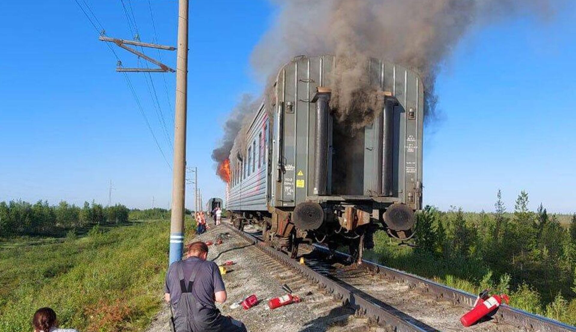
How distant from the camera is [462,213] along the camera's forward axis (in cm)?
3425

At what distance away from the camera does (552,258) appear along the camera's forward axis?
1011 inches

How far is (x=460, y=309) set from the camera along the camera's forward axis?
22.2 feet

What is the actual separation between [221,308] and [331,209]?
9.18 ft

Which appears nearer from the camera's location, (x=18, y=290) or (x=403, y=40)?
(x=403, y=40)

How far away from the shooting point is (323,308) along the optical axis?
22.8 feet

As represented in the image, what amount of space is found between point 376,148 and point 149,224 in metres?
71.7

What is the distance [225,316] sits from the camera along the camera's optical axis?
447 centimetres

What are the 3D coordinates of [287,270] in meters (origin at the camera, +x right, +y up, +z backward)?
(0.00, -2.21, -10.56)

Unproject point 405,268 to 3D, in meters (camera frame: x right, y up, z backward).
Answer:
(3.01, -2.64, -12.78)

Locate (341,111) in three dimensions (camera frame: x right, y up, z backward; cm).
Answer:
(99, 101, -924)

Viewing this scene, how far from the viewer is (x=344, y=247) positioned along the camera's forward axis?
55.5ft

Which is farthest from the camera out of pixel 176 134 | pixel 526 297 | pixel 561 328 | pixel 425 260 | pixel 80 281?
pixel 80 281

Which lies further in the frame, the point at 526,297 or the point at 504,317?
the point at 526,297

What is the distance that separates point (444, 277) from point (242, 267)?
4.98 meters

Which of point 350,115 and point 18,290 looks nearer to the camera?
point 350,115

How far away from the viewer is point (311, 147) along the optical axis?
30.5 ft

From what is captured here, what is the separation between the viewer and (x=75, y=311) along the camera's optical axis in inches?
373

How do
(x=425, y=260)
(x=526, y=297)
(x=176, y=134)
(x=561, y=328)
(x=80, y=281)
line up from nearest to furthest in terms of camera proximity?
(x=561, y=328) → (x=176, y=134) → (x=526, y=297) → (x=425, y=260) → (x=80, y=281)

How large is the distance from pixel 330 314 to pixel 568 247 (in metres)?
24.4

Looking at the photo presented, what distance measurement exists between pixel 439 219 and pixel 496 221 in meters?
9.48

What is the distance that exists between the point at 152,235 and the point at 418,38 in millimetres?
34794

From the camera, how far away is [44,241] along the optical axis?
2603 inches
